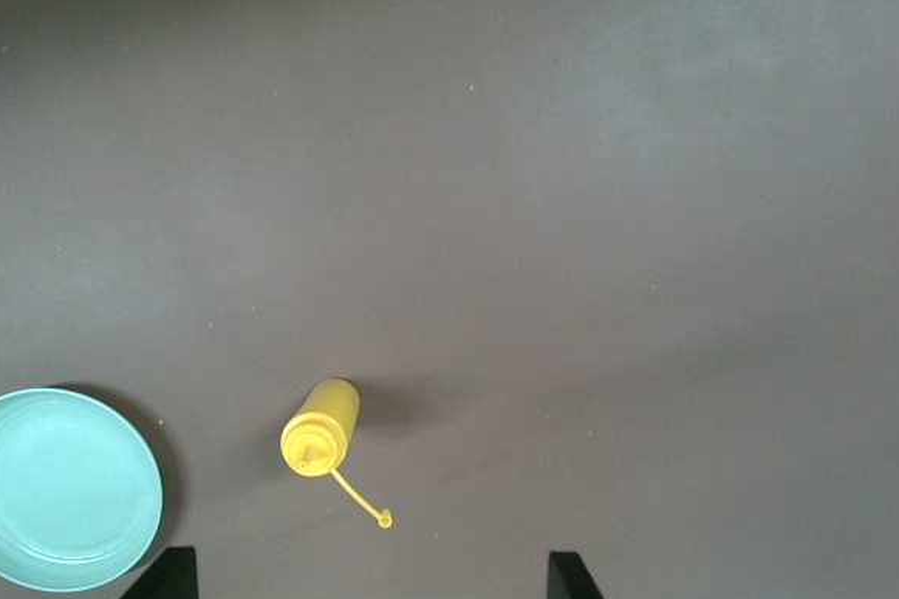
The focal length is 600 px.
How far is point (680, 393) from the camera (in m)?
0.571
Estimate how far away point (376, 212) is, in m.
0.539
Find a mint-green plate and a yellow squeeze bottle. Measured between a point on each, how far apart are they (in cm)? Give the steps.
Mint-green plate: pixel (50, 482), depth ≈ 56.4 cm
Yellow squeeze bottle: pixel (314, 440), depth ≈ 42.1 cm
Difference in the image plane ≈ 28.4 cm
Depth difference = 56.4 − 42.1 = 14.3 cm
Total distance = √(difference in the image plane² + depth difference²) = √(28.4² + 14.3²) = 31.8 cm
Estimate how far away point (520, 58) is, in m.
0.522
